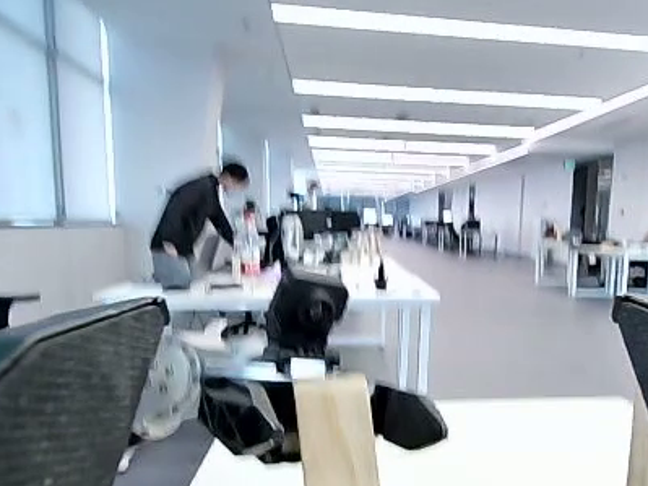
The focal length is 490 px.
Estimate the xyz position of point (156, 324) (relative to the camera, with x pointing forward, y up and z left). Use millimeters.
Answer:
(98, -16, 32)

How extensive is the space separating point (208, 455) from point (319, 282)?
0.47m

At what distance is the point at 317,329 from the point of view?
30.1cm

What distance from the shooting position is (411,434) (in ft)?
0.82

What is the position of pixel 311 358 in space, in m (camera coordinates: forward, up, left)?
(0.294, -0.070, 0.007)

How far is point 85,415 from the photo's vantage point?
75 millimetres

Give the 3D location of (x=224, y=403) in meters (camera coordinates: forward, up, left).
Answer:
(0.252, -0.082, 0.050)

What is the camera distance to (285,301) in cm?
30.0

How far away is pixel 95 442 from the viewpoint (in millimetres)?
77

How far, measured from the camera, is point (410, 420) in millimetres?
251

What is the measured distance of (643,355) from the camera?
0.08 meters

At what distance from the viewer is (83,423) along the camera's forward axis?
0.07m

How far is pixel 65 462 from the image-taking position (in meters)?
0.07
